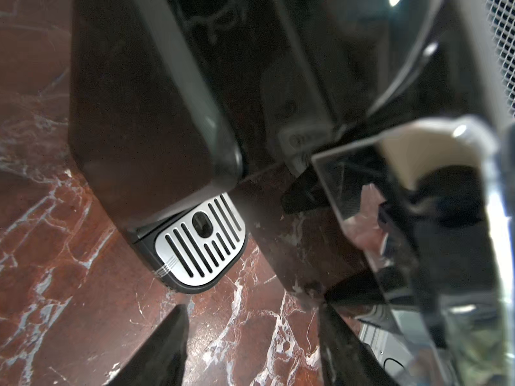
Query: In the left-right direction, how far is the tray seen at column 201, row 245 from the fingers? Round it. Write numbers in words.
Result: Five centimetres to the left.
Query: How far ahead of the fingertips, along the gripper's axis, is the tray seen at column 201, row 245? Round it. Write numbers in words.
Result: Twelve centimetres.
